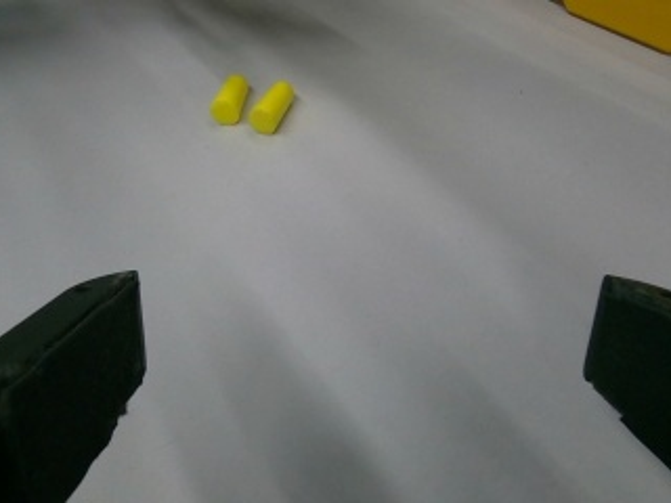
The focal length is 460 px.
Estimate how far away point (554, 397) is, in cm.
11.9
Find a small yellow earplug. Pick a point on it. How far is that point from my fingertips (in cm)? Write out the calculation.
Where the fingertips would meet: pixel (354, 278), depth ≈ 11.2 cm
Small yellow earplug: pixel (271, 110), depth ≈ 18.6 cm
Forward = object depth − fingertip depth = 18.6 − 11.2 = 7.4 cm
Right of the fingertips ≈ -2.8 cm
Down from the fingertips ≈ -6.4 cm
Straight-line distance = √(forward² + right² + down²) = √(7.4² + (-2.8)² + (-6.4)²) = 10.2 cm
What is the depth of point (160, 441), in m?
0.127
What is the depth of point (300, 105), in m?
0.200
